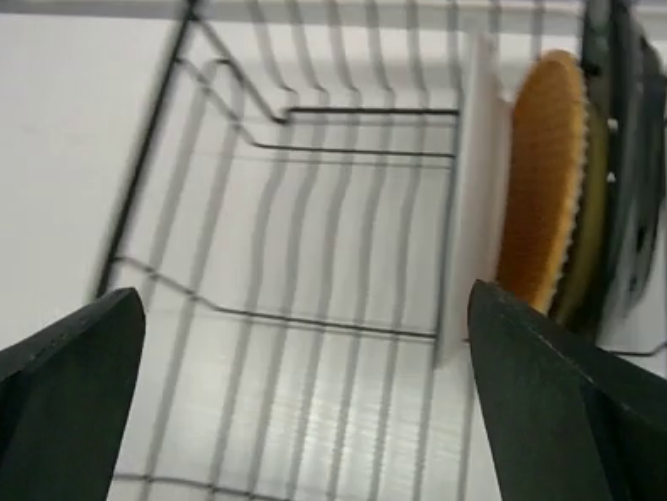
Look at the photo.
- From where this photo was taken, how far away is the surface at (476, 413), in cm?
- ~43.5 centimeters
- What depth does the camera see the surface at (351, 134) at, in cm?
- ~53.1 centimeters
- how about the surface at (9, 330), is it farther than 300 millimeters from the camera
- yes
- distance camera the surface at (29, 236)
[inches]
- ~22.5 inches
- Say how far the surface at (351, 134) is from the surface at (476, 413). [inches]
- ~9.2 inches
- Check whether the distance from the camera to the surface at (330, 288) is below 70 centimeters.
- yes
